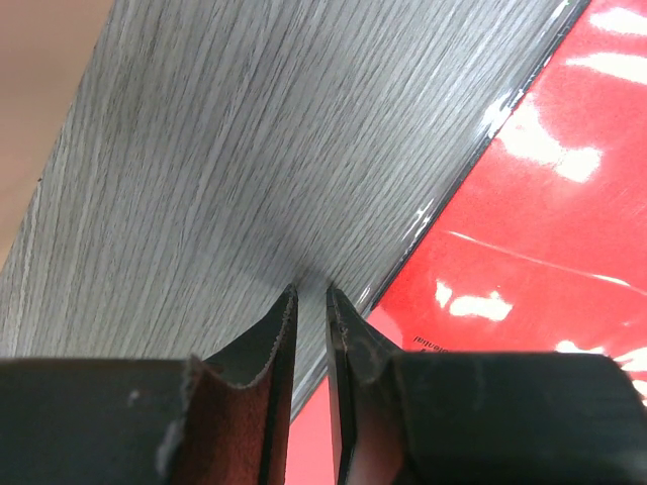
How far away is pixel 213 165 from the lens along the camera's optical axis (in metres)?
0.128

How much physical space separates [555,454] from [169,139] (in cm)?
12.6

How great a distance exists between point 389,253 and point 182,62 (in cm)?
8.8

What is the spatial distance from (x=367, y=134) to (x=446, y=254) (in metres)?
0.050

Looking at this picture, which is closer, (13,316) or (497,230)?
(497,230)

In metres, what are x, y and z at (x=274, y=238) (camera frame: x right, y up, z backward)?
(-0.018, 0.002, -0.141)

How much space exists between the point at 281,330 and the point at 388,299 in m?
0.060

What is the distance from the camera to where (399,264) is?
5.55 inches

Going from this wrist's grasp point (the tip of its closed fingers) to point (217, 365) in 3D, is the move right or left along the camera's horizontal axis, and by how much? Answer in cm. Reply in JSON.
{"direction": "left", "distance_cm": 1.7}

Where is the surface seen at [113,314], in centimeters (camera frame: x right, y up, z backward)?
(-8.9, -2.9, -16.6)

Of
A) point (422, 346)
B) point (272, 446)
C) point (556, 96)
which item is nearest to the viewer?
point (272, 446)

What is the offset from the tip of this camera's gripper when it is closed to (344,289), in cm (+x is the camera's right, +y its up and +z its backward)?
(1.1, 0.1, 0.0)

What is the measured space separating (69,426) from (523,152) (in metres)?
0.125

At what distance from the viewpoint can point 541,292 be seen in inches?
5.54

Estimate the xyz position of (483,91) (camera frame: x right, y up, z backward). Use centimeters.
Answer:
(4.5, 4.3, -11.1)

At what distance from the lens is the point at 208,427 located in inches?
1.43

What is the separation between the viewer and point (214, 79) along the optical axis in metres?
0.115

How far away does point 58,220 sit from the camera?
144mm

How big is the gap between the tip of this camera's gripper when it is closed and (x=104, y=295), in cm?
8.7

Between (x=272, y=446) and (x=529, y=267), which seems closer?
(x=272, y=446)

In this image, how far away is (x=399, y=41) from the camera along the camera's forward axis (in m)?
0.106

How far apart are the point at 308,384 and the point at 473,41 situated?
0.145 metres

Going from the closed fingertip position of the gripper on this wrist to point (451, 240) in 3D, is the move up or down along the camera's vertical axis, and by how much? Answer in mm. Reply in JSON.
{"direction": "up", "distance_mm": 19}

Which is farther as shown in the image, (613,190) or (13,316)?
(13,316)

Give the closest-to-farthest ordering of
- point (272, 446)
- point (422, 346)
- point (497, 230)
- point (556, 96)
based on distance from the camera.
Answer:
point (272, 446)
point (556, 96)
point (497, 230)
point (422, 346)

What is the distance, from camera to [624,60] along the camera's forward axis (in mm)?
104

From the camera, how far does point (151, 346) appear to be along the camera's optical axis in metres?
0.173
